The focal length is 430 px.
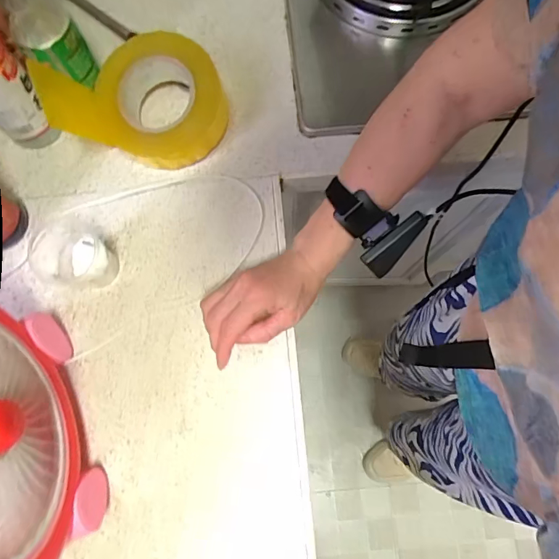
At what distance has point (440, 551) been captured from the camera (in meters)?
1.14

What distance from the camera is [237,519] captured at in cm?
41.8

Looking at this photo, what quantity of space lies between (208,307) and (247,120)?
252 mm

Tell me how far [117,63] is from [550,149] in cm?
45.8

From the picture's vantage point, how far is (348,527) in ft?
3.80

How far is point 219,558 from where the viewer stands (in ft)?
1.35

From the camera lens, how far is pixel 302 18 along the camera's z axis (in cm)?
55.6

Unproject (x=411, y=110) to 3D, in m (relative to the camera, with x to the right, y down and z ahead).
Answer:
(0.105, -0.134, 0.339)

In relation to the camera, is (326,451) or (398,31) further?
(326,451)

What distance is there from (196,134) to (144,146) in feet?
0.20

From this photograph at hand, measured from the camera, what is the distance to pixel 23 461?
0.32m

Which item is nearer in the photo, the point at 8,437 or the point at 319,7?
the point at 8,437

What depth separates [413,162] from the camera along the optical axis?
361 millimetres

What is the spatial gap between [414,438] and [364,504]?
57.5 centimetres

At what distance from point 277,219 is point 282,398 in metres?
0.20

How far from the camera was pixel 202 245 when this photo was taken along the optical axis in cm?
48.4

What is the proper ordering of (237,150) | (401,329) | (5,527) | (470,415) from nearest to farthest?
1. (5,527)
2. (470,415)
3. (237,150)
4. (401,329)

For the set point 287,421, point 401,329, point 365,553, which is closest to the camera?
point 287,421

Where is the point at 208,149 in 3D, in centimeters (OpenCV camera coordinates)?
(-8.4, -15.3, 50.3)

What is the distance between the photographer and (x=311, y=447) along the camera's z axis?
1.20 m

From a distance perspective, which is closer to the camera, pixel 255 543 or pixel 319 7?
pixel 255 543

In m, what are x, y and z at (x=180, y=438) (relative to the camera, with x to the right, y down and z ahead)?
(-0.101, 0.161, 0.432)

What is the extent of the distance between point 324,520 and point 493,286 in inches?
41.44
